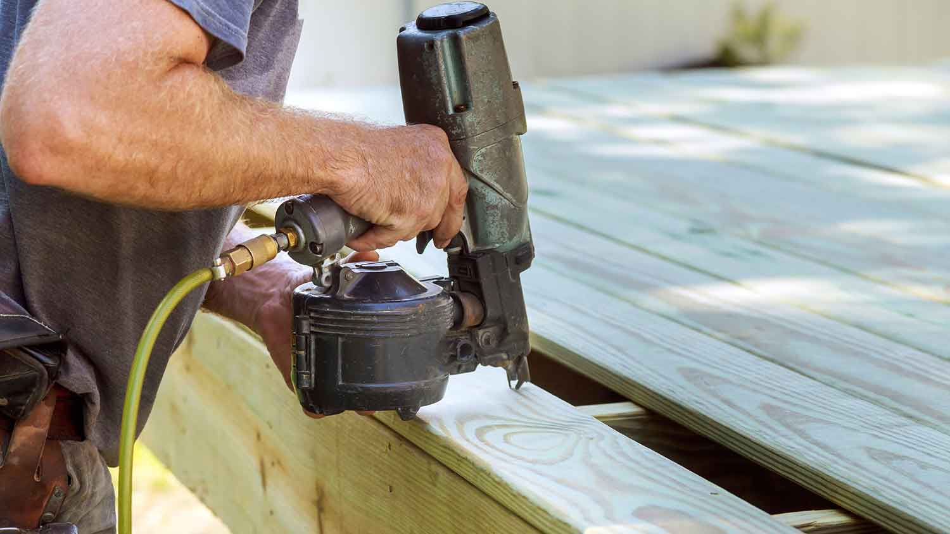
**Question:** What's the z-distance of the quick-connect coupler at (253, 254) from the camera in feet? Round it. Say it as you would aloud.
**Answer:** four feet

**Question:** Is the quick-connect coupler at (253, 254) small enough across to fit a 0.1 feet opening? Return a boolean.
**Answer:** true

